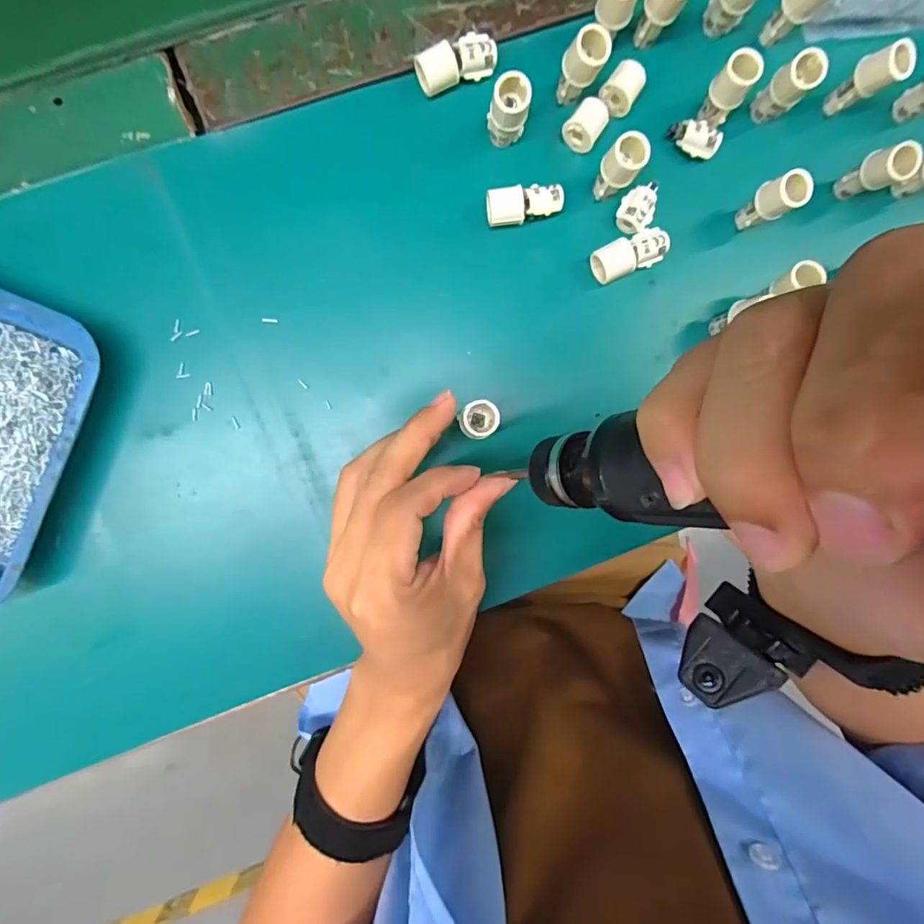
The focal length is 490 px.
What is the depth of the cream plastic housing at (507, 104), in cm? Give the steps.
Opposite edges: (518, 70), (499, 147)
Physical size ≈ 4.3 cm
Apparent size = sqrt((518 - 499)^2 + (147 - 70)^2) = 79 px
Distance = focal length * physical size / apparent size = 490 * 4.3 / 79 = 26.7 cm
